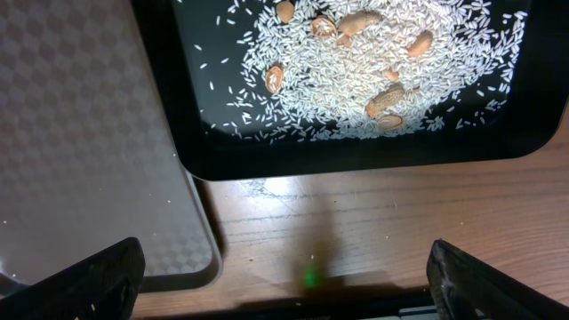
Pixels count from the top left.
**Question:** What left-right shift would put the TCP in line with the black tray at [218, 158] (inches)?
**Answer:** That's 2.2 inches to the left.

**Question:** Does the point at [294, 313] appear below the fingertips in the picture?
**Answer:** Yes.

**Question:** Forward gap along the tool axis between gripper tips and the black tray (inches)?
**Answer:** Around 6.1 inches to go.

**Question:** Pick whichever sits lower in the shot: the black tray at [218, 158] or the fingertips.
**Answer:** In the shot, the fingertips appear lower than the black tray at [218, 158].

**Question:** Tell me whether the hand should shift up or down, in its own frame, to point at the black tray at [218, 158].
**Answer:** You'd move down.

